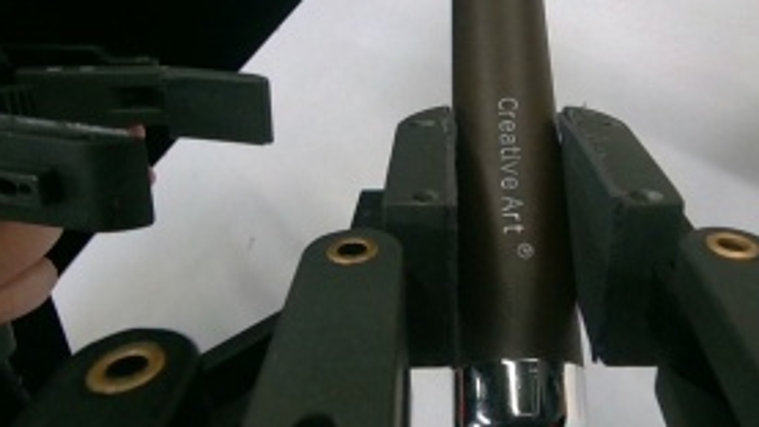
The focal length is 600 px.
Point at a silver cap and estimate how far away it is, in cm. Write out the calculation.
Position in the image: (519, 400)
Opposite edges: (456, 403), (585, 403)
Apparent span = 585 - 456 = 129 px
Real span ≈ 1.7 cm
Distance = focal length × real span / apparent span = 600 × 1.7 / 129 = 7.9 cm
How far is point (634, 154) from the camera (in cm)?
8.1
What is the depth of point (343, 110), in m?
0.359
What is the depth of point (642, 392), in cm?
19.9
